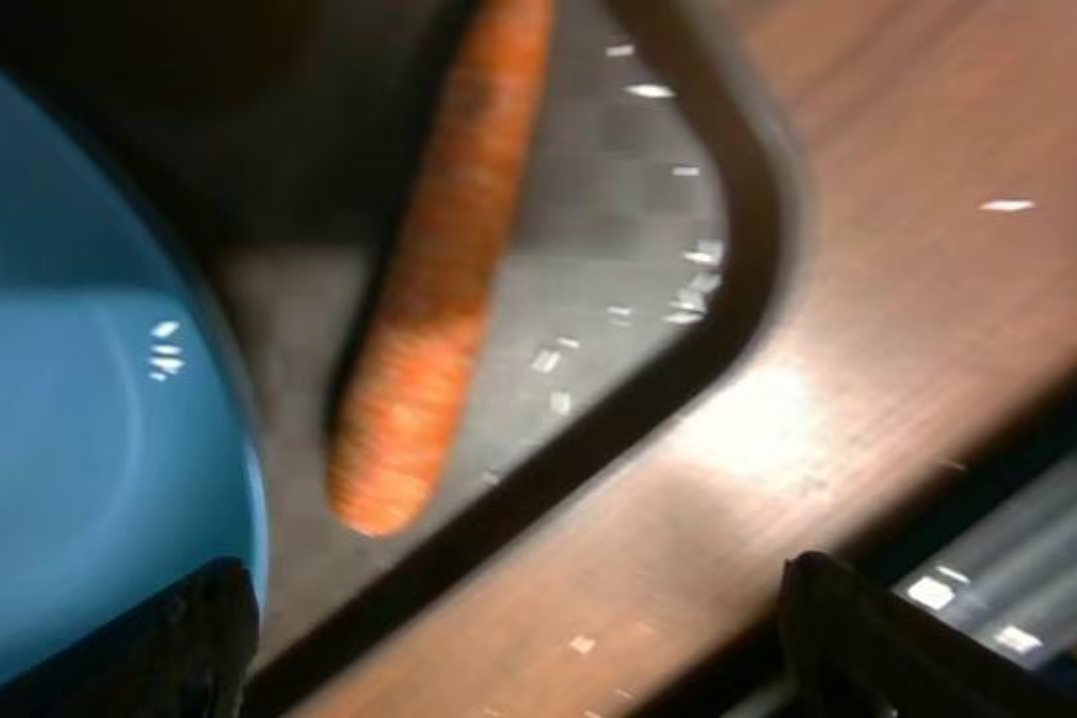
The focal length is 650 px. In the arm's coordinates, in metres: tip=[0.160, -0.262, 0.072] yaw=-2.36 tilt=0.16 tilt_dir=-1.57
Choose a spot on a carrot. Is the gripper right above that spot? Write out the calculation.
Carrot: at (429, 318)
Going straight down, the gripper lands at: (475, 390)
Gap right in the image ≈ -0.011 m
Gap up in the image ≈ 0.025 m
Image right, in the arm's axes = (cos(yaw), sin(yaw)) = (cos(-2.36), sin(-2.36)) = (-0.710, -0.704)
Image up, in the arm's axes = (-sin(yaw), cos(yaw)) = (0.704, -0.710)
Move = gap right × image right + gap up × image up = -0.011 × (-0.710, -0.704) + 0.025 × (0.704, -0.710) = (0.025, -0.010) m
New position = tip + move = (0.160, -0.262) + (0.025, -0.010) = (0.185, -0.272) m
Distance to move = √(0.025² + (-0.010)²) = 0.027 m
Lined up (within 0.02 m)? 0.027 ≥ 0.02, so no
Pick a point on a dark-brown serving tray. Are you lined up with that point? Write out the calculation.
Dark-brown serving tray: at (746, 260)
Going straight down, the gripper lands at: (475, 390)
Gap right in the image ≈ 0.066 m
Gap up in the image ≈ 0.035 m
Image right, in the arm's axes = (cos(yaw), sin(yaw)) = (cos(-2.36), sin(-2.36)) = (-0.710, -0.704)
Image up, in the arm's axes = (-sin(yaw), cos(yaw)) = (0.704, -0.710)
Move = gap right × image right + gap up × image up = 0.066 × (-0.710, -0.704) + 0.035 × (0.704, -0.710) = (-0.022, -0.071) m
New position = tip + move = (0.160, -0.262) + (-0.022, -0.071) = (0.138, -0.333) m
Distance to move = √((-0.022)² + (-0.071)²) = 0.074 m
Lined up (within 0.02 m)? 0.074 ≥ 0.02, so no
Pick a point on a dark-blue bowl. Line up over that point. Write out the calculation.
Dark-blue bowl: at (32, 399)
Going straight down, the gripper lands at: (475, 390)
Gap right in the image ≈ -0.107 m
Gap up in the image ≈ 0.002 m
Image right, in the arm's axes = (cos(yaw), sin(yaw)) = (cos(-2.36), sin(-2.36)) = (-0.710, -0.704)
Image up, in the arm's axes = (-sin(yaw), cos(yaw)) = (0.704, -0.710)
Move = gap right × image right + gap up × image up = -0.107 × (-0.710, -0.704) + 0.002 × (0.704, -0.710) = (0.077, 0.074) m
New position = tip + move = (0.160, -0.262) + (0.077, 0.074) = (0.237, -0.188) m
Distance to move = √(0.077² + 0.074²) = 0.107 m
Already lined up (within 0.02 m)? 0.107 ≥ 0.02, so no
